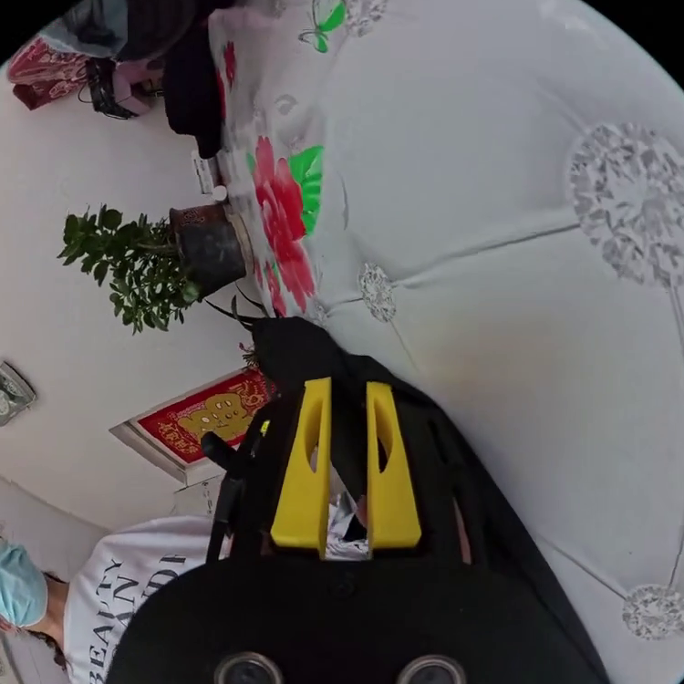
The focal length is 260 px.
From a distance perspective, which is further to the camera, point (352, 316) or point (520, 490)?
point (352, 316)

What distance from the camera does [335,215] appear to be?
14.5 centimetres

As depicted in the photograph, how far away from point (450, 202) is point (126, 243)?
67.5 centimetres

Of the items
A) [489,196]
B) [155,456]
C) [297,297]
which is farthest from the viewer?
[155,456]

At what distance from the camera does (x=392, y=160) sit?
8.6 centimetres

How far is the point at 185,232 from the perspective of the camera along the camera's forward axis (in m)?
0.517

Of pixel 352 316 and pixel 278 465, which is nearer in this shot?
pixel 278 465

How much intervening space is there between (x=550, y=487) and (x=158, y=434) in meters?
2.254

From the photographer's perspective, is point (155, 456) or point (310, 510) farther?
point (155, 456)

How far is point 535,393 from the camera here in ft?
0.203

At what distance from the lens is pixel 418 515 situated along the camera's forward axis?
58mm

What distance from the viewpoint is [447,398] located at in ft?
0.346

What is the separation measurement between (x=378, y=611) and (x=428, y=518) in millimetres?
30

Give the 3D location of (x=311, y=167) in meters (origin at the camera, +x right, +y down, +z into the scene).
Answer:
(-0.018, -0.113, 0.146)

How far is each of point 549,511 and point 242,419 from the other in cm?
209.2

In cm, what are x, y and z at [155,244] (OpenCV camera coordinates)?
(-41.8, -24.1, 48.1)

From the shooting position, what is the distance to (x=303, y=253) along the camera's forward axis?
0.737ft

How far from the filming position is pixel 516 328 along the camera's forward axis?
6.4cm

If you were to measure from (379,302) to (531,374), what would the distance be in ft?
0.279

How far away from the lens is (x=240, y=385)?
5.497 ft

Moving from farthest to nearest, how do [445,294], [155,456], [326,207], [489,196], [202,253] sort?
[155,456]
[202,253]
[326,207]
[445,294]
[489,196]

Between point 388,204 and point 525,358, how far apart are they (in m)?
0.078

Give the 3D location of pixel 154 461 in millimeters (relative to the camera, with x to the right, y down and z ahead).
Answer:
(-1541, 910, 1586)
